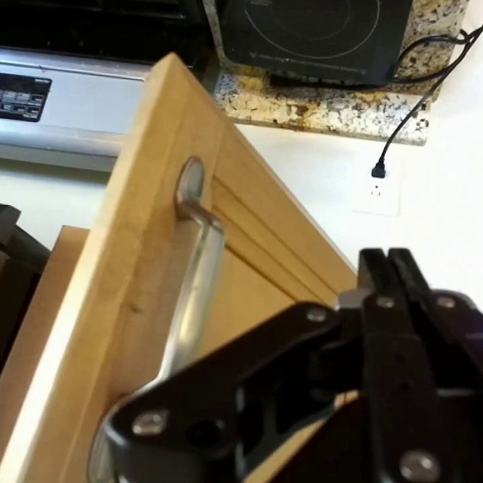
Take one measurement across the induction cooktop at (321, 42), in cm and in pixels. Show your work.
Actual span ≈ 29.1 cm
Edges: (223, 42), (401, 42)
Span in the image = 401 - 223 = 178 px
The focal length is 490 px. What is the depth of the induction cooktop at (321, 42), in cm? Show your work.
Distance from the camera = focal length × actual span / span in the image = 490 × 29.1 / 178 = 80.1 cm
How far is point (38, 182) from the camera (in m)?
0.905
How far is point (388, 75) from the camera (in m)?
0.833
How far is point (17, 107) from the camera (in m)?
0.815
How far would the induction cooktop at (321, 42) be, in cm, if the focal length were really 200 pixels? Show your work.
Distance from the camera = focal length × actual span / span in the image = 200 × 29.1 / 178 = 32.7 cm
